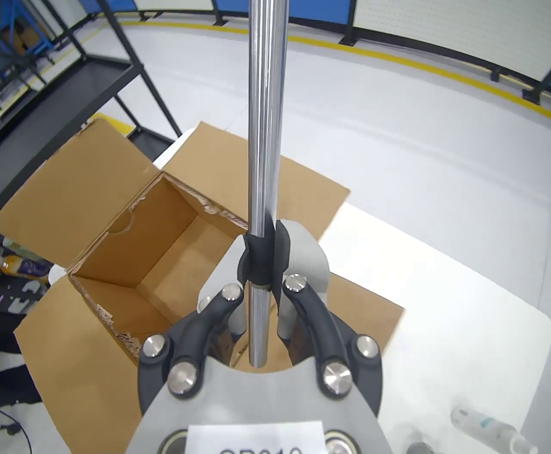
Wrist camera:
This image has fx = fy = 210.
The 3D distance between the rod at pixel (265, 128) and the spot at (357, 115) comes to 1.65 m.
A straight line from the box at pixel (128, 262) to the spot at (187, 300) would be 0.14 m long.
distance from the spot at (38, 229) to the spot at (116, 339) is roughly 0.20 m
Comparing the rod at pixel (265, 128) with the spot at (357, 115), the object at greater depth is the spot at (357, 115).
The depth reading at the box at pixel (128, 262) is 0.41 m.
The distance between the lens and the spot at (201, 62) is 1.93 m.
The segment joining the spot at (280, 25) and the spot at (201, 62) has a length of 2.51 m.
